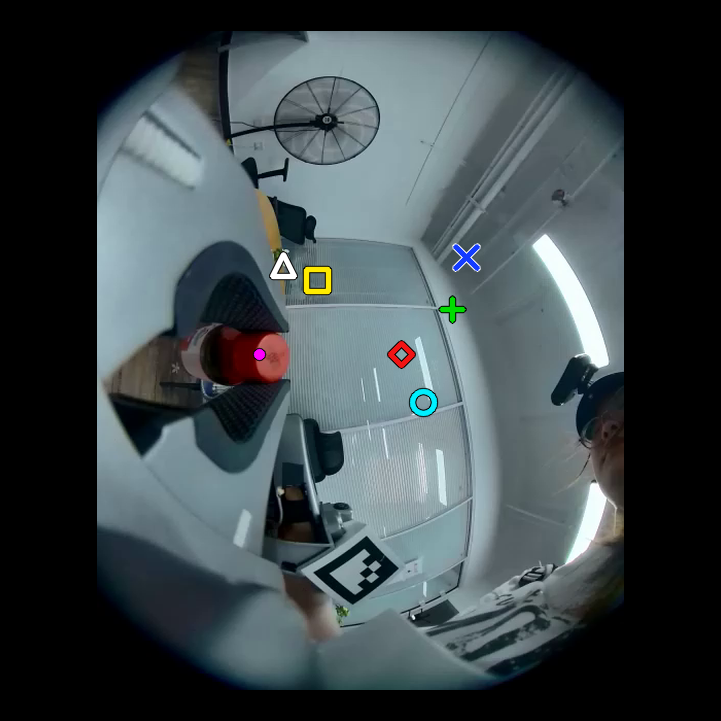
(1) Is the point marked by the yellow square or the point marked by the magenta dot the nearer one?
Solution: the point marked by the magenta dot
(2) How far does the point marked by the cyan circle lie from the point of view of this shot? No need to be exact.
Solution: ~135 cm
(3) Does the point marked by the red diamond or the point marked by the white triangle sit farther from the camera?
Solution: the point marked by the red diamond
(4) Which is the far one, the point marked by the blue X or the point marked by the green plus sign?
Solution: the point marked by the blue X
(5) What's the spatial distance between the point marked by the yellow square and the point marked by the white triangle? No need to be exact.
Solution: ~75 cm
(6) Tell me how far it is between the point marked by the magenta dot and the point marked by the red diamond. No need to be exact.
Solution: ~141 cm
